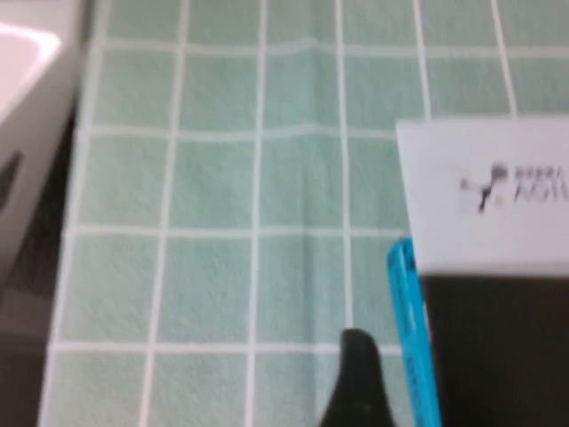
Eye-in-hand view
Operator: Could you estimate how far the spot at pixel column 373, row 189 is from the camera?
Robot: The depth is 226 millimetres.
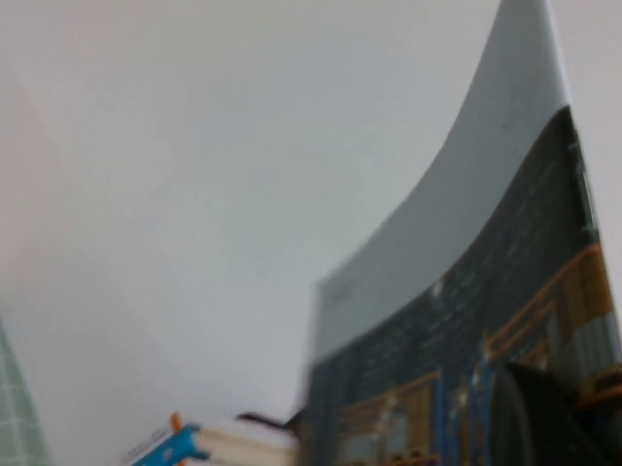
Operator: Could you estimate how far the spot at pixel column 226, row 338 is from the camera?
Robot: The depth is 564 millimetres.
